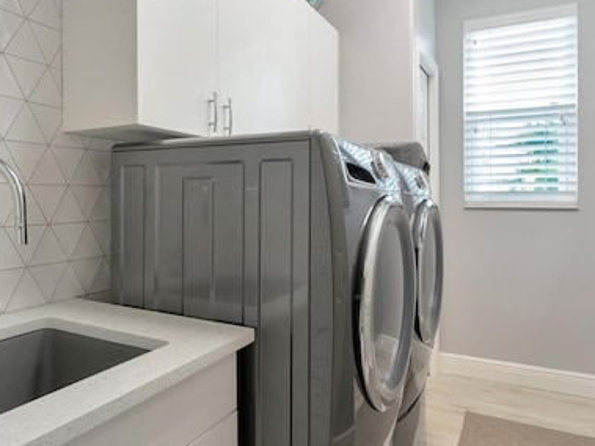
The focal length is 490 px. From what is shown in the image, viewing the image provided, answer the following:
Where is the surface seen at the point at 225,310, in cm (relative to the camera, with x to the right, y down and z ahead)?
(-19, 22, 124)

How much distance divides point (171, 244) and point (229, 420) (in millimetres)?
501

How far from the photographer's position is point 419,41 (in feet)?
9.36

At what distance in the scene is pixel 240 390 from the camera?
1.20 metres

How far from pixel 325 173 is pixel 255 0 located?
1.05m

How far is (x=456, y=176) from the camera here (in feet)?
11.2

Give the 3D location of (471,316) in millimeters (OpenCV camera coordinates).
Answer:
(1164, 635, 3394)

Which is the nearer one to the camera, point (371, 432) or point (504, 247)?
point (371, 432)

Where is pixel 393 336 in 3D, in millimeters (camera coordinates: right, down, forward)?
(283, 344, 1488)

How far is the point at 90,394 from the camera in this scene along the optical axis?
740 mm

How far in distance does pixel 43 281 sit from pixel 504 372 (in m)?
2.96

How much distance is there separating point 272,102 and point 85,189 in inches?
32.5

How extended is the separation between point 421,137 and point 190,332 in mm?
2366

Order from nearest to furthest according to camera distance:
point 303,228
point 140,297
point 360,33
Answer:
point 303,228, point 140,297, point 360,33

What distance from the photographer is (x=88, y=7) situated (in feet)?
4.45

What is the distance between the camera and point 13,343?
1.15 m

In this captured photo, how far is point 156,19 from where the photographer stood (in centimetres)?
131

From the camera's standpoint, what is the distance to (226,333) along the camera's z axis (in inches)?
44.2

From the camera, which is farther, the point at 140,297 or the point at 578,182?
the point at 578,182

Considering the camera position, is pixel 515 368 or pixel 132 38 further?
pixel 515 368

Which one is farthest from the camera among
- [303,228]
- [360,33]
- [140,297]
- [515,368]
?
[515,368]

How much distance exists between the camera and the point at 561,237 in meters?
3.18

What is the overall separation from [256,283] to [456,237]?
2.51 metres
